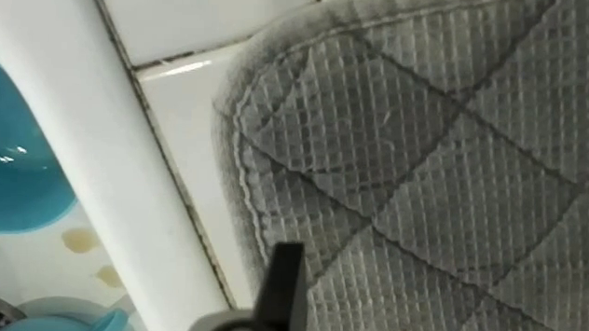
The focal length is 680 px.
- the spot at (367, 296) range from camera: 21.9 cm
- true distance the spot at (151, 316) to the spot at (386, 69): 11.8 cm
- more distant: the spot at (313, 125) or the spot at (151, 316): The spot at (151, 316)
- distance from camera to the spot at (386, 69): 18.5 cm
- spatial distance the spot at (367, 296) to the spot at (556, 186): 6.9 cm
- the spot at (233, 205) distance from viewpoint: 20.4 cm
- measured depth of the spot at (556, 186): 20.0 cm
